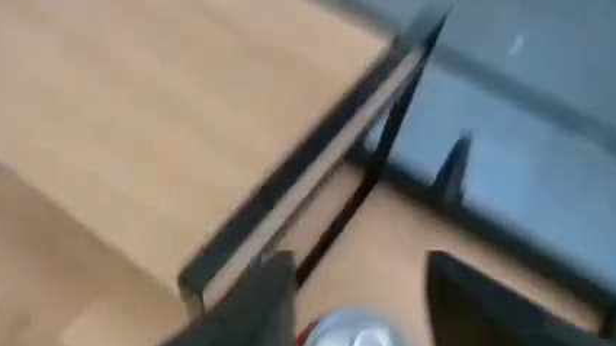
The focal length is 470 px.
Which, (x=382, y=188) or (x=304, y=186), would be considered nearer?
(x=304, y=186)

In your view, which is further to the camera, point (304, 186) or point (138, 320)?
point (138, 320)

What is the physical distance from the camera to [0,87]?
238mm

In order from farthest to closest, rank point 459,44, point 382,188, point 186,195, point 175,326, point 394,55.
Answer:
point 459,44
point 382,188
point 175,326
point 394,55
point 186,195

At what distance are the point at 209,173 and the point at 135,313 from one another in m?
0.161

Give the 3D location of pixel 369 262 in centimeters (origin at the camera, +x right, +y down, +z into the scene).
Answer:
(4.7, 6.8, 35.7)

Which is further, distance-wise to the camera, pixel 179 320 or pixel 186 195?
pixel 179 320

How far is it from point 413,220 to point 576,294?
136 millimetres

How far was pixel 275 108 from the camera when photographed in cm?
24.2

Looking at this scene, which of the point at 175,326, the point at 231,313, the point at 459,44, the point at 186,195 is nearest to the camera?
the point at 231,313

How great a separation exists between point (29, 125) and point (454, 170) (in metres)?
0.310

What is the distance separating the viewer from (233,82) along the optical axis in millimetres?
251

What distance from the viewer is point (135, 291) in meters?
0.332

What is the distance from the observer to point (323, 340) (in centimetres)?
22.7

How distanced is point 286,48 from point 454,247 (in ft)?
0.682

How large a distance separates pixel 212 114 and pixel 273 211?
6.6 centimetres

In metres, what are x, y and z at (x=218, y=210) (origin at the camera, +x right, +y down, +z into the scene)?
(-0.039, 0.016, 0.208)

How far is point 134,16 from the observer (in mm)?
274

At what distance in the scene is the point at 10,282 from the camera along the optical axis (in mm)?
329

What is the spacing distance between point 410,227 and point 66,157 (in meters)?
0.255

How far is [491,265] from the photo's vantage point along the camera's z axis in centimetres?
36.3

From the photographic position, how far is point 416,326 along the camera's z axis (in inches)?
13.05

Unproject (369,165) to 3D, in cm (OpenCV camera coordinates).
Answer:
(5.3, -0.7, 40.2)
